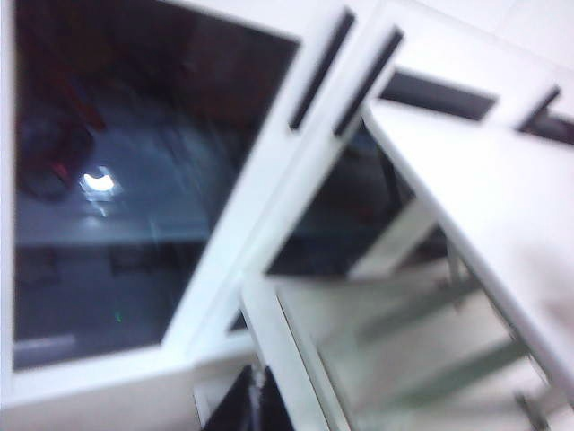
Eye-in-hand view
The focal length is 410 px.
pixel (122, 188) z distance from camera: 49 cm.
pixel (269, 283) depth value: 76 cm.
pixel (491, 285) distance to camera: 37 cm.
